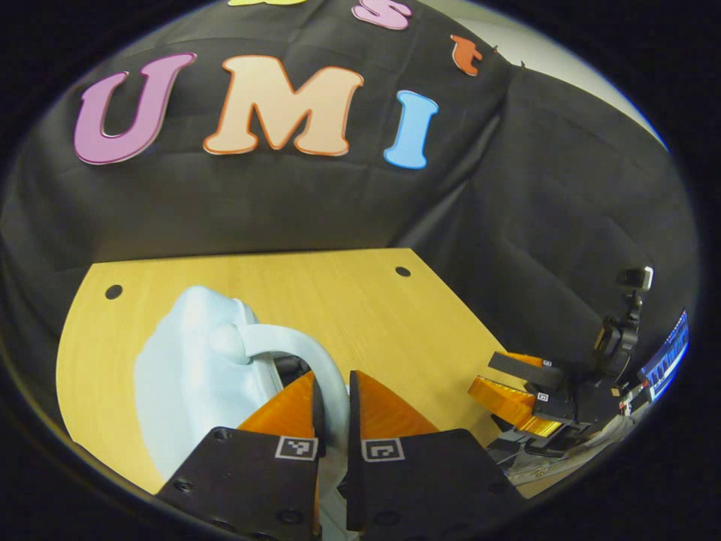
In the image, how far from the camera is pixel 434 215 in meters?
0.83

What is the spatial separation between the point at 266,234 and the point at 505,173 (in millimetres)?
904

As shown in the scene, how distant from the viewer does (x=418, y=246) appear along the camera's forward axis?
907mm

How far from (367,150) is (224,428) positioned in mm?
674

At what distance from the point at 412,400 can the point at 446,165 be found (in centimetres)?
78.3

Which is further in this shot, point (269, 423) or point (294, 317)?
point (294, 317)

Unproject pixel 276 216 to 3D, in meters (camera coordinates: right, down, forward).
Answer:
(-0.223, -0.164, 0.598)

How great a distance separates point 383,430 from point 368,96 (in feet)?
2.25

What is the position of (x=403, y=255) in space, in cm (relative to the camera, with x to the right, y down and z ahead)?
(15.7, -6.0, 86.2)

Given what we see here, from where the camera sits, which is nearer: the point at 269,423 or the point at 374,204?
the point at 269,423

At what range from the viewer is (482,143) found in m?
0.69

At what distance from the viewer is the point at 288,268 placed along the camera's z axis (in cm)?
62.2

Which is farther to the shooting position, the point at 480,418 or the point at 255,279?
the point at 255,279

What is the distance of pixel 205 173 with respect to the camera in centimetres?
41.8

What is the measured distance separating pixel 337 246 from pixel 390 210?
8.48 inches

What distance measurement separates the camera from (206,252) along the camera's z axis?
0.56 m

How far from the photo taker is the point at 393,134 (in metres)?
0.57

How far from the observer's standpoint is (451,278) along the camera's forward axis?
103.4cm

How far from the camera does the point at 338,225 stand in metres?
0.71

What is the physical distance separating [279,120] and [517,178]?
0.89 m

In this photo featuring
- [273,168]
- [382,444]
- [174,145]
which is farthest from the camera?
[273,168]

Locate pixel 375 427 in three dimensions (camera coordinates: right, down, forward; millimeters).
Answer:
(7, 71, 77)

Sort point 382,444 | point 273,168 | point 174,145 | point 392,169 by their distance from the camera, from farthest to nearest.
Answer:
point 392,169 > point 273,168 > point 174,145 > point 382,444
